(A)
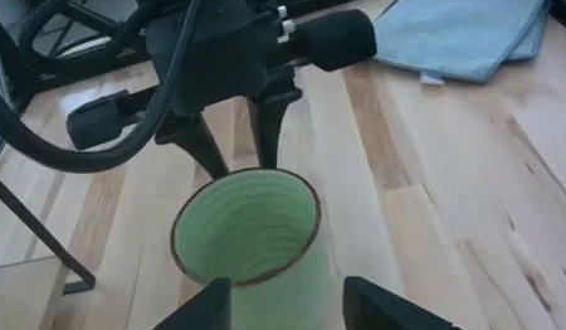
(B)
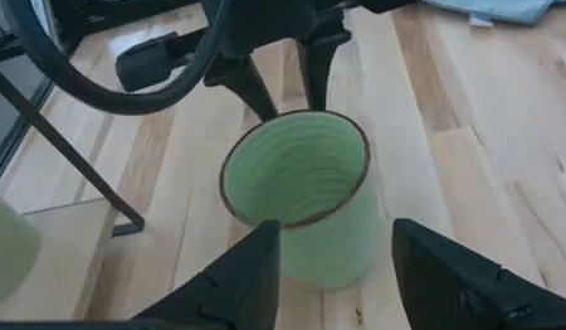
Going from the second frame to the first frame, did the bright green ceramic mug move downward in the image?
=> yes
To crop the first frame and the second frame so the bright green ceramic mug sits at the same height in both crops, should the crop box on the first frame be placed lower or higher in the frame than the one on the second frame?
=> lower
